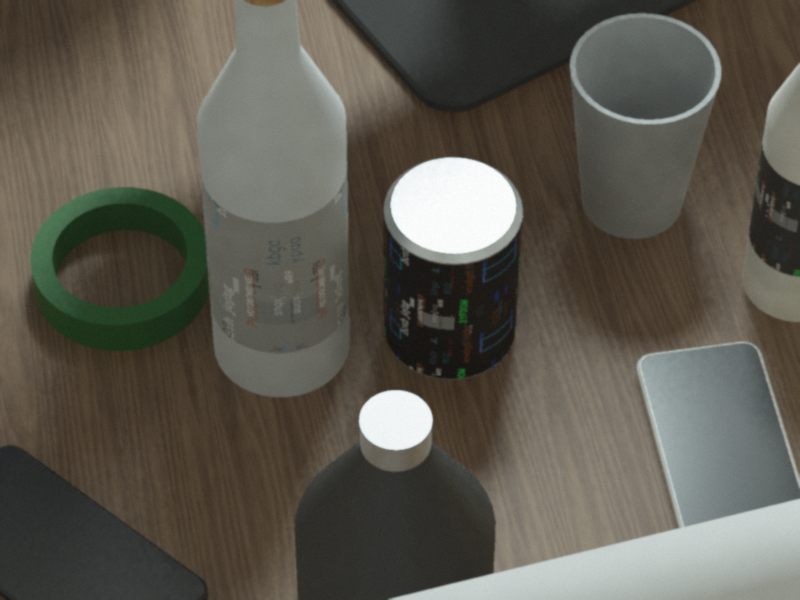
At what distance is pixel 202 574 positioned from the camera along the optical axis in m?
1.515

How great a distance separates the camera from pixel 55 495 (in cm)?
153.6

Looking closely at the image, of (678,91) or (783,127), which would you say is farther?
(678,91)

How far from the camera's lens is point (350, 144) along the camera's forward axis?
1.703 metres

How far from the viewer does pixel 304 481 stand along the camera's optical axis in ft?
5.093

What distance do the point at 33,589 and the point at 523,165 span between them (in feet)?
1.314

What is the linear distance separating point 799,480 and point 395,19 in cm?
40.3

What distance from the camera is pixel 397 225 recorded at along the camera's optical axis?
4.991ft

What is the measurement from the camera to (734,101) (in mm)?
1726

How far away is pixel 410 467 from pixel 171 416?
0.403m

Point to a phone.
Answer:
(717,431)

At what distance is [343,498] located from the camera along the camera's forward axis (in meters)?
1.220

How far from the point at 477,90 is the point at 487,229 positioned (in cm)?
21.6

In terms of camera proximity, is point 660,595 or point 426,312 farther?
point 426,312

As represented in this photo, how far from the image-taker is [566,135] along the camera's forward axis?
1.708 meters

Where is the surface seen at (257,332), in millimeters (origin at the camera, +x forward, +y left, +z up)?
(1544, 76, -17)

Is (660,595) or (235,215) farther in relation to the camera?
(235,215)

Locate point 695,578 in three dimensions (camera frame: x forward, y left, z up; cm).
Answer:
(99.0, -10.2, -9.6)
